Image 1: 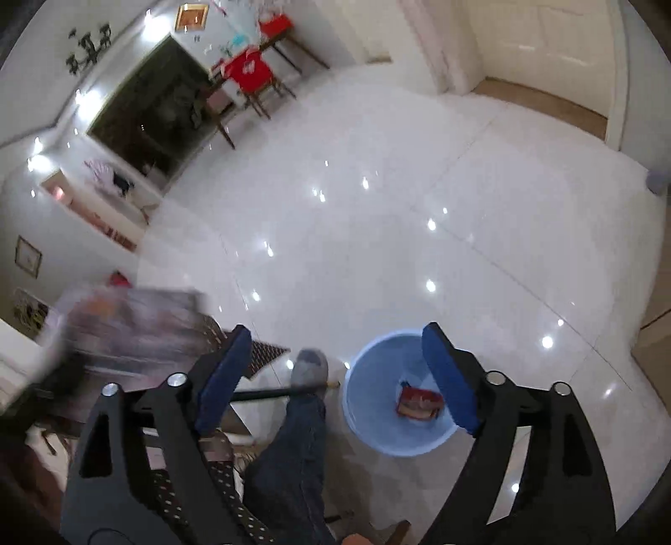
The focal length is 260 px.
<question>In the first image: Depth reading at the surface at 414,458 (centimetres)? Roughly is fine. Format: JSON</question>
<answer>{"value_cm": 56}</answer>
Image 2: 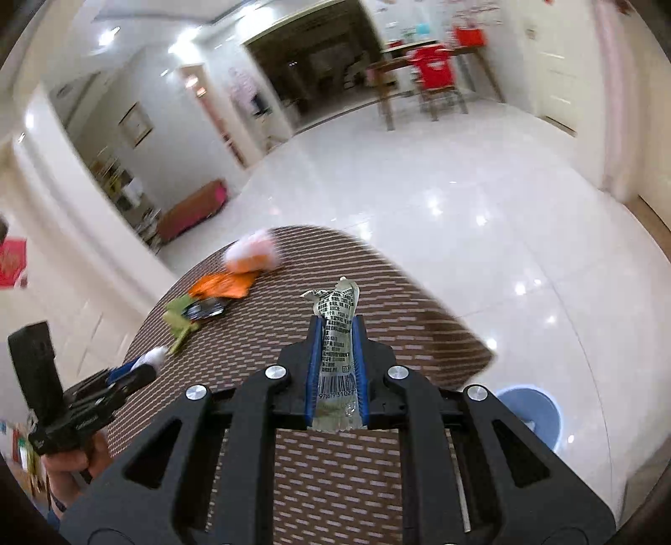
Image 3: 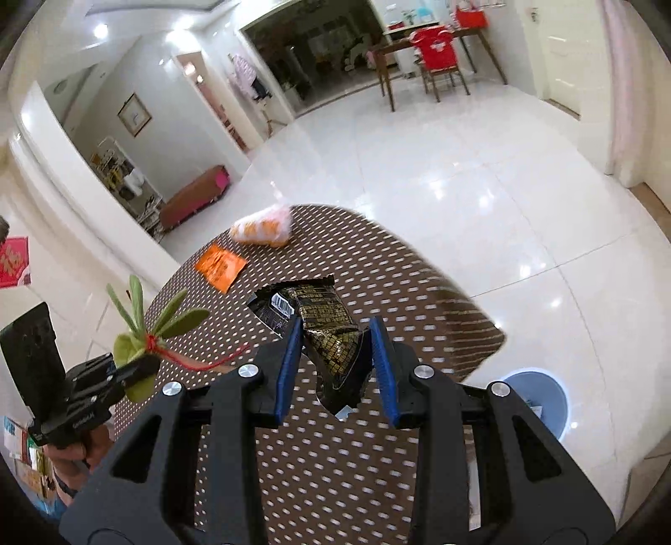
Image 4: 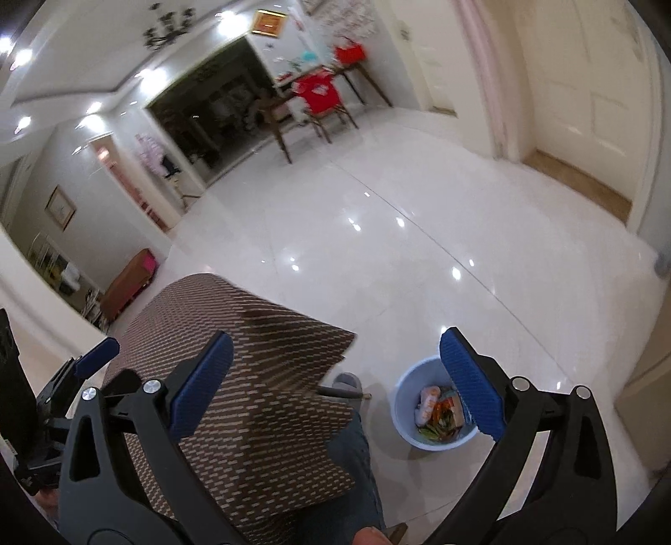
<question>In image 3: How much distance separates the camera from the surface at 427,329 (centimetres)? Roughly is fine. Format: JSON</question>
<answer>{"value_cm": 18}</answer>
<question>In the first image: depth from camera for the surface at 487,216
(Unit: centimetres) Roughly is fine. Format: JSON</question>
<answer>{"value_cm": 80}</answer>
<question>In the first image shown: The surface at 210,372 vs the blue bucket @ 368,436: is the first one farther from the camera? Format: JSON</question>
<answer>{"value": false}</answer>
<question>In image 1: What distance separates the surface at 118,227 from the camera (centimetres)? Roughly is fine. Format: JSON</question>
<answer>{"value_cm": 300}</answer>
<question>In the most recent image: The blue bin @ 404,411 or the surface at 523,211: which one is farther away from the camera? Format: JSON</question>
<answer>{"value": "surface at 523,211"}</answer>
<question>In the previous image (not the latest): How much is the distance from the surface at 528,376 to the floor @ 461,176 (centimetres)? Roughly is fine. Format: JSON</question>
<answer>{"value_cm": 121}</answer>
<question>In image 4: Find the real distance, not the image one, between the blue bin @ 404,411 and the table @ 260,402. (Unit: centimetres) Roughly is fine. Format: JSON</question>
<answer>{"value_cm": 54}</answer>
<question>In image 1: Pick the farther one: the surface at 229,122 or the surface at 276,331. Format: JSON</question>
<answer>{"value": "surface at 229,122"}</answer>
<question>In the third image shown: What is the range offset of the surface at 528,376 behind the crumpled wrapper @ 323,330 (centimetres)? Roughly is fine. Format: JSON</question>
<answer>{"value_cm": 35}</answer>
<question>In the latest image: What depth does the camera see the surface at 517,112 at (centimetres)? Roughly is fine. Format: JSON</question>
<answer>{"value_cm": 104}</answer>
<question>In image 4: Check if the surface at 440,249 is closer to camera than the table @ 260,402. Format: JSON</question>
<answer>{"value": false}</answer>
